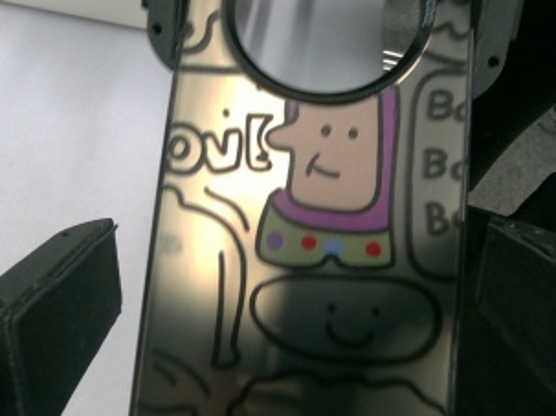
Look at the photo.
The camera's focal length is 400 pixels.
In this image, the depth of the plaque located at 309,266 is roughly 85mm.
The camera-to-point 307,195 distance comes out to 88mm.
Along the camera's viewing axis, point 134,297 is 179mm out.
